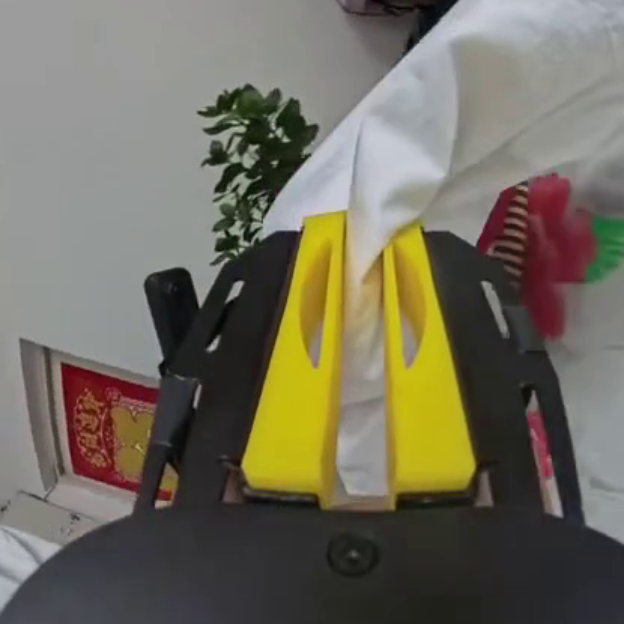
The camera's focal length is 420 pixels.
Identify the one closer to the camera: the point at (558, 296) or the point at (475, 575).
The point at (475, 575)
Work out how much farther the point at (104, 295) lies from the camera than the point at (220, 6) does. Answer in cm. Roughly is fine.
Roughly 39 centimetres
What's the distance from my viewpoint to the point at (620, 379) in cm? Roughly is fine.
Roughly 32 centimetres
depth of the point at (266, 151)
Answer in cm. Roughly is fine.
Roughly 77 centimetres
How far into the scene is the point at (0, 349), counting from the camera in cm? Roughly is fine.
Roughly 165 centimetres
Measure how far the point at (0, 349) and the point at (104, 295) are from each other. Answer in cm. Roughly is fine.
Roughly 69 centimetres
